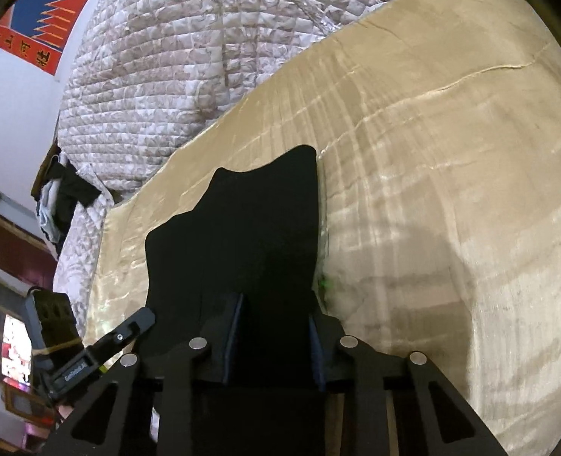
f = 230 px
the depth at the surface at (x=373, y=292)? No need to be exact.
10 centimetres

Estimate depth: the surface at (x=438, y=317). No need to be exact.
7 centimetres

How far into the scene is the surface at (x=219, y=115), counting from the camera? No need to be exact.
45 centimetres

